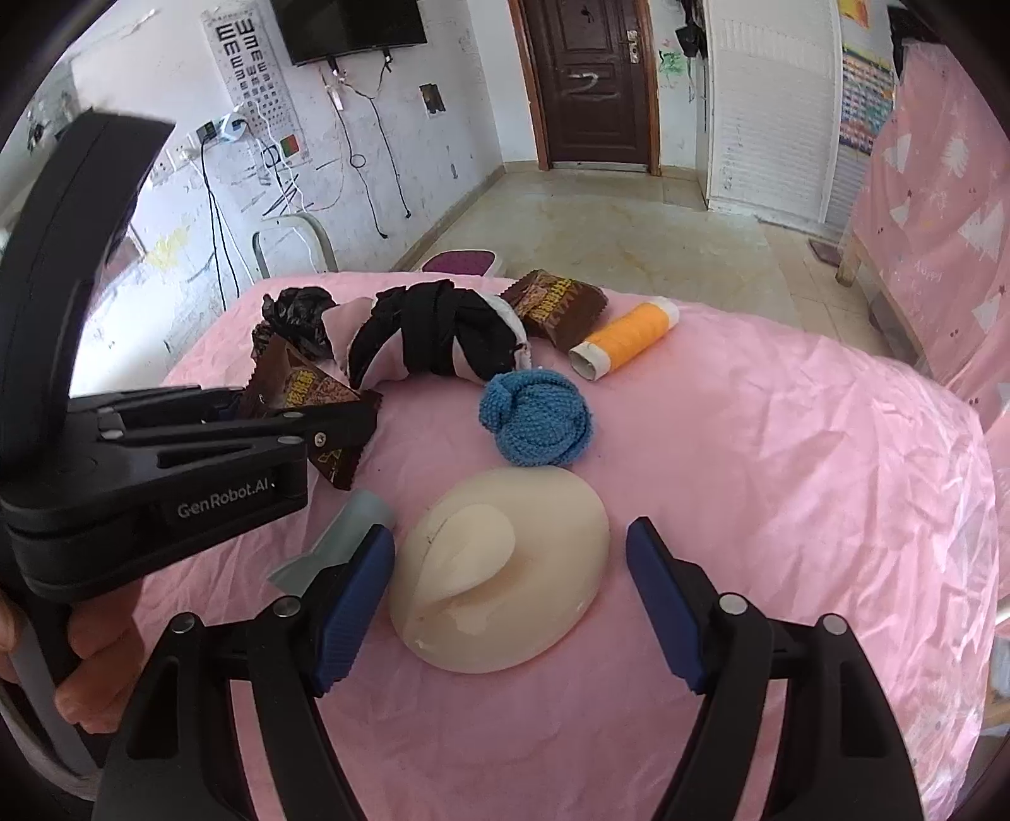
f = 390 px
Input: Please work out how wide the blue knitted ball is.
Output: around 3.8 centimetres
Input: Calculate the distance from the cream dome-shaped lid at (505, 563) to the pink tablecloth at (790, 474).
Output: around 10.5 centimetres
